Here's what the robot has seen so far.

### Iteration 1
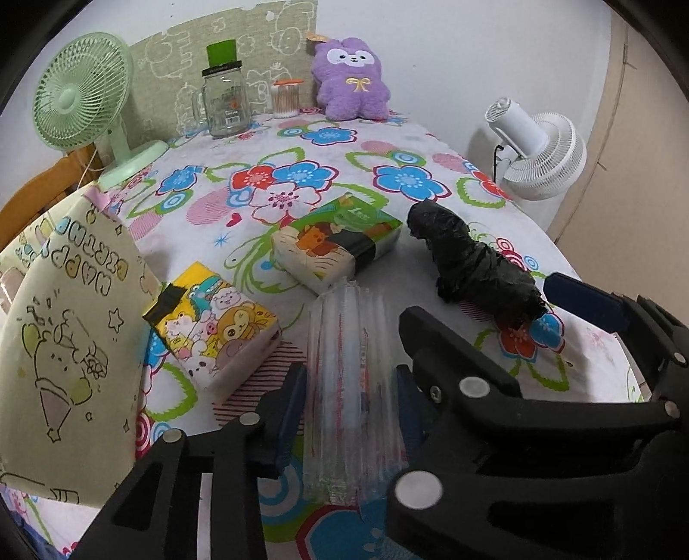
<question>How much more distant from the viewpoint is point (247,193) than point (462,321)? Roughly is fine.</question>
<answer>~8 cm</answer>
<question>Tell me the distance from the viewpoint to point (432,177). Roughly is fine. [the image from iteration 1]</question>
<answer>~26 cm</answer>
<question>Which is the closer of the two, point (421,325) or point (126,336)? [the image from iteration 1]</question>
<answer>Point (421,325)</answer>

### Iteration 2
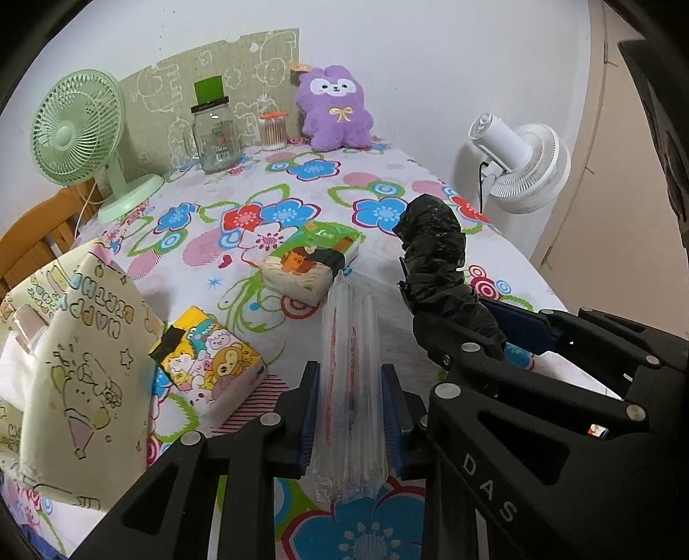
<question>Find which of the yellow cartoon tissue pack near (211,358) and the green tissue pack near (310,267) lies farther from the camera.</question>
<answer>The green tissue pack</answer>

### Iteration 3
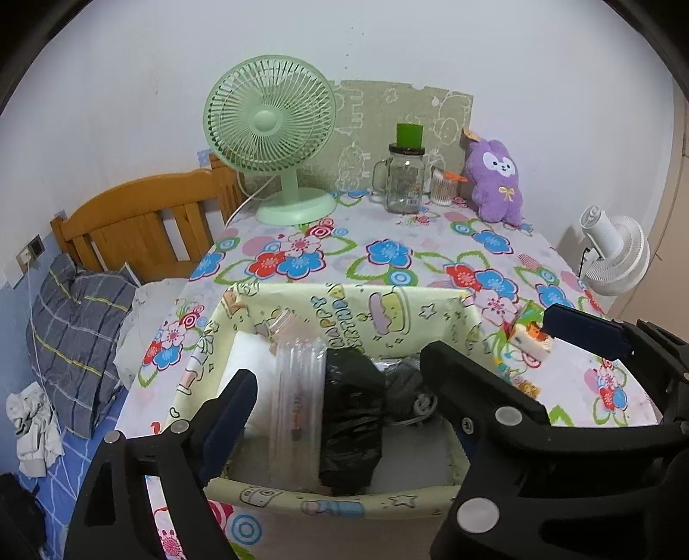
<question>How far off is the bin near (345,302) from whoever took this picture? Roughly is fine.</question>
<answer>~20 cm</answer>
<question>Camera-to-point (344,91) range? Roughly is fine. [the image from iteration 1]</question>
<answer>~36 cm</answer>
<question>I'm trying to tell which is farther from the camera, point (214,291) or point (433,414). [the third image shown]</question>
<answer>Point (214,291)</answer>
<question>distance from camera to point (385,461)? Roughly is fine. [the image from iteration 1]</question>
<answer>~9 cm</answer>
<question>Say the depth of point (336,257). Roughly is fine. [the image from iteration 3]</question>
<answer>~40 cm</answer>
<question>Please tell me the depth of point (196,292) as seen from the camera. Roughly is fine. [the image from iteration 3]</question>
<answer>~35 cm</answer>
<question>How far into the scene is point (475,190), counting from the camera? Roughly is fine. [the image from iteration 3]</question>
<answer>~51 cm</answer>
